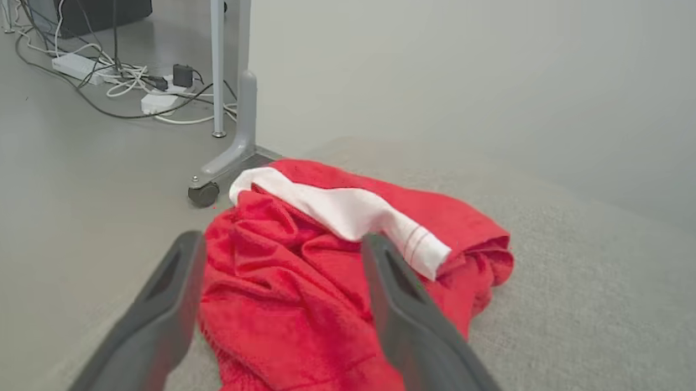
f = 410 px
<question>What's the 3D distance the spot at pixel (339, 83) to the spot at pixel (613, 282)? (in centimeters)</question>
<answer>Approximately 61.5 cm</answer>
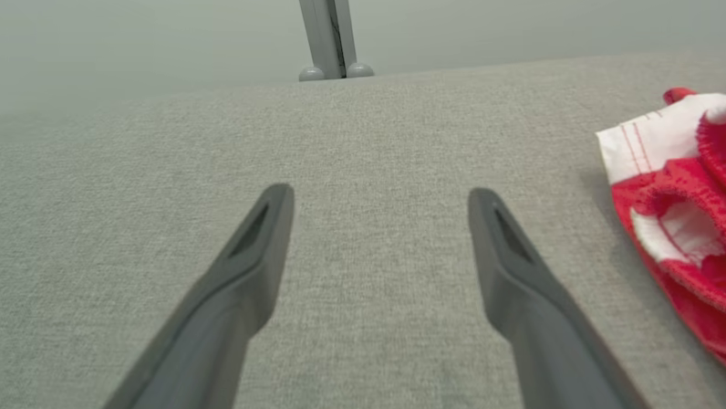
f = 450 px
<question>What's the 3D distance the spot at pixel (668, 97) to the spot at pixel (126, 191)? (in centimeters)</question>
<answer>Approximately 28.9 cm</answer>
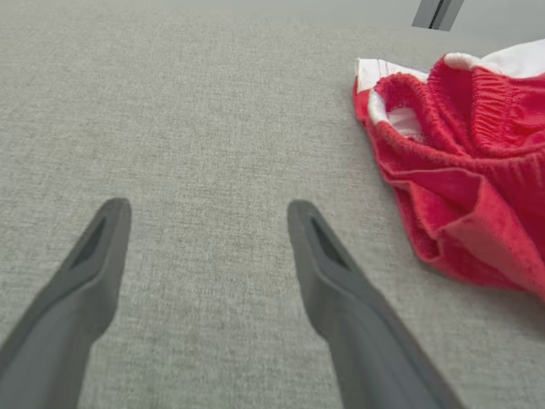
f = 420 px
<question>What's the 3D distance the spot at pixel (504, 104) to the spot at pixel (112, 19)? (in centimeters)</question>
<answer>Approximately 27.7 cm</answer>
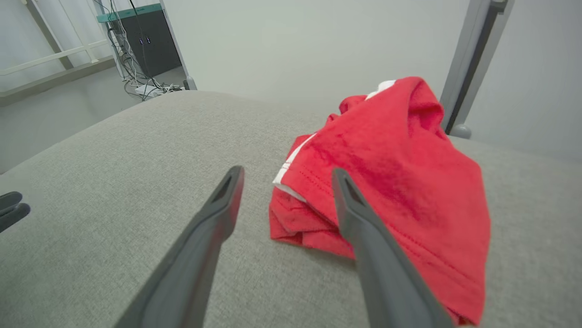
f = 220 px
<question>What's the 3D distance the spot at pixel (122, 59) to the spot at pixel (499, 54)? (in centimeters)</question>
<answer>Approximately 203.7 cm</answer>
